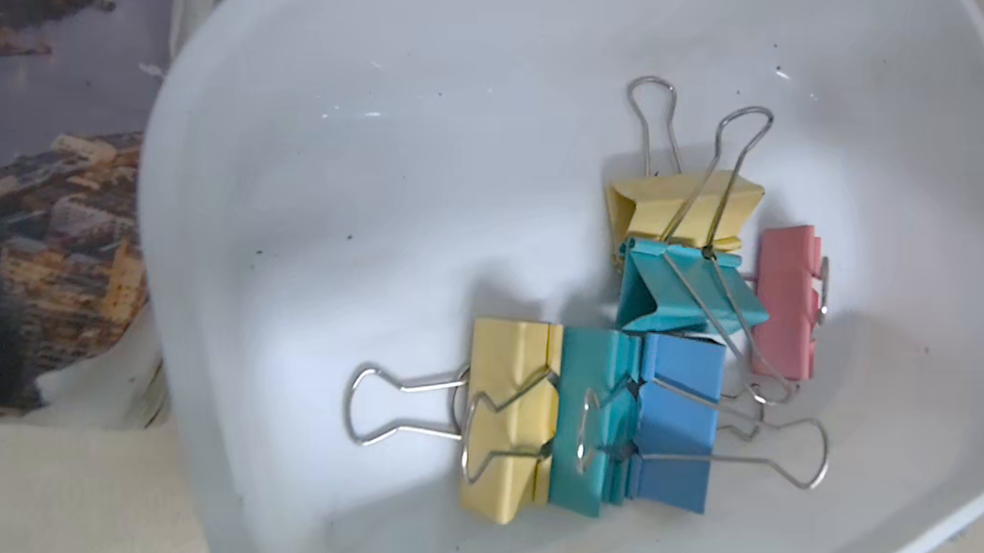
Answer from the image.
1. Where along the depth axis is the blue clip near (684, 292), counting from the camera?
19.8 cm
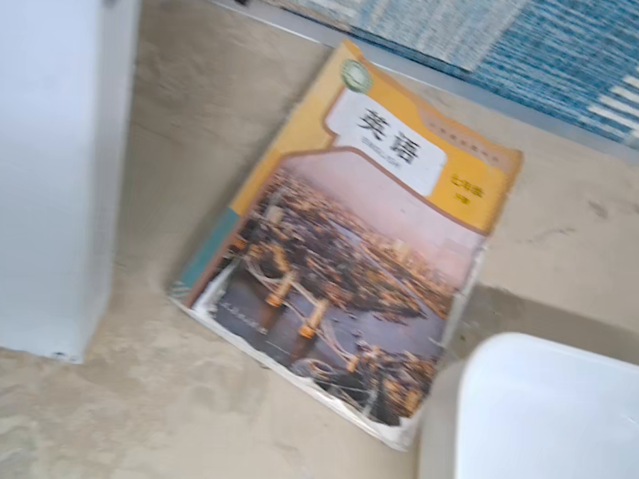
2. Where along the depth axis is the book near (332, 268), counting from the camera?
31.9 cm
